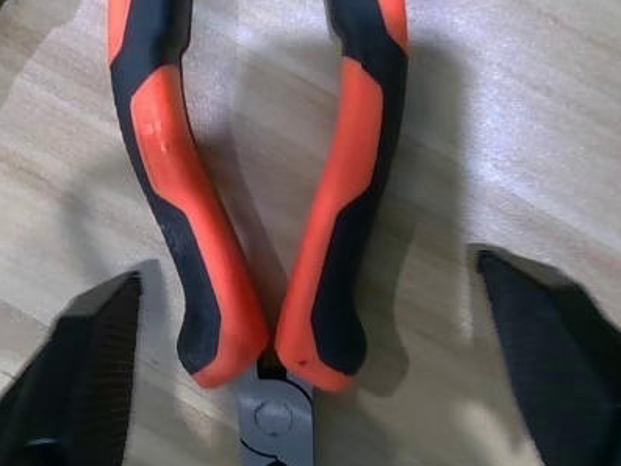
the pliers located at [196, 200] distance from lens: 12 centimetres
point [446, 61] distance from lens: 13 centimetres
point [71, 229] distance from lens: 14 centimetres
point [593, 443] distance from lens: 9 centimetres
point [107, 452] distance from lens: 9 centimetres
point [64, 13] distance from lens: 14 centimetres
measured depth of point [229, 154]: 14 centimetres
